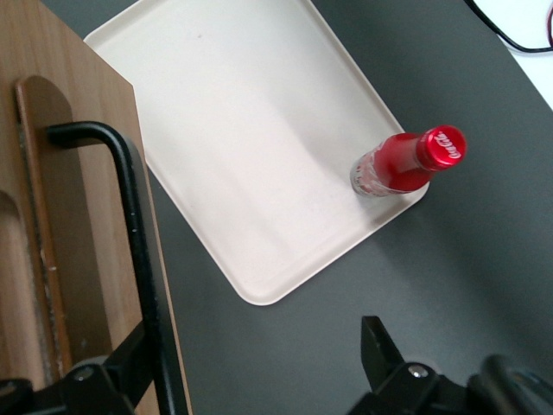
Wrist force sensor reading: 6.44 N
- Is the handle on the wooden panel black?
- Yes, the handle is black.
- If you stretched a string from the surface at [540, 273] straight to the handle bar at pixel [139, 234], how long would it be?
- A string stretched from the surface at [540, 273] to the handle bar at pixel [139, 234] would measure 47.2 cm.
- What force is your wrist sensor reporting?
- 6.44 N
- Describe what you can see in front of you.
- A pale tray lies on a dark grey surface, with a small red-capped bottle standing at one corner of it. On the left is a wooden panel with a black handle, and dark gripper parts show along the bottom edge. A black cable crosses a white patch in the top right corner.
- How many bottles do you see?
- There is one bottle.
